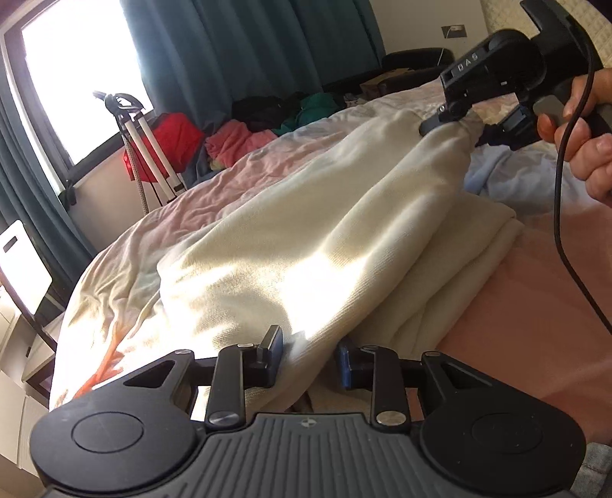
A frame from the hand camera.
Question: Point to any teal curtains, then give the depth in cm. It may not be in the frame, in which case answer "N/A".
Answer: [237, 50], 124.3cm

